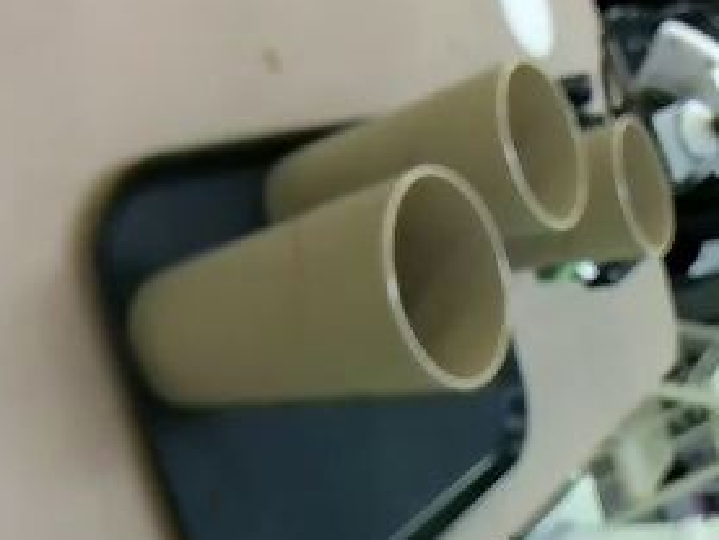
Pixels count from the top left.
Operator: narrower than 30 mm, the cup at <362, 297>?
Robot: no
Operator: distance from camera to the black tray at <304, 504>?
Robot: approx. 499 mm
